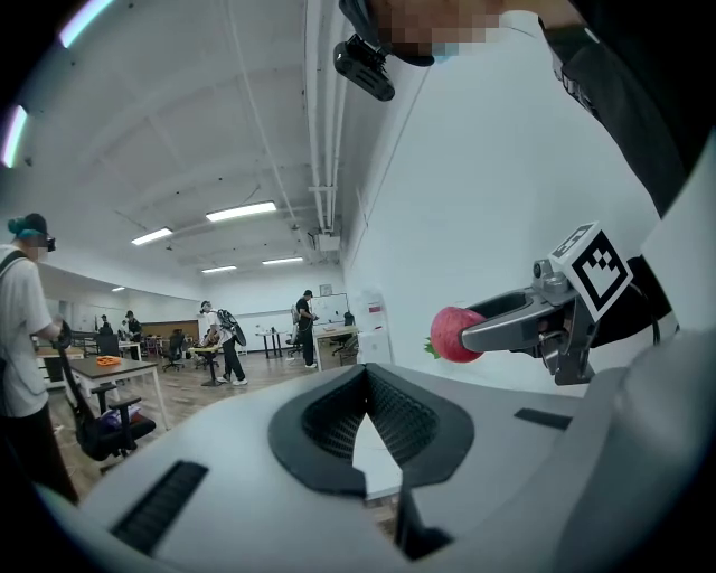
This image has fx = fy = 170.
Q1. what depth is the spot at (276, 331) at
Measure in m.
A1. Roughly 4.679 m

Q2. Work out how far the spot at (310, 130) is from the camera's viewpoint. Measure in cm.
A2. Roughly 121.7 cm

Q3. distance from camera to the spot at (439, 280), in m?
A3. Roughly 0.837 m

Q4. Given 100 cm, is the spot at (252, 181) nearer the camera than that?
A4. No

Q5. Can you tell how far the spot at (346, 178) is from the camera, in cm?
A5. Roughly 277.7 cm

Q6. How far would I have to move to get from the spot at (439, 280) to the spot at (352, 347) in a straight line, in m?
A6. Roughly 2.570 m

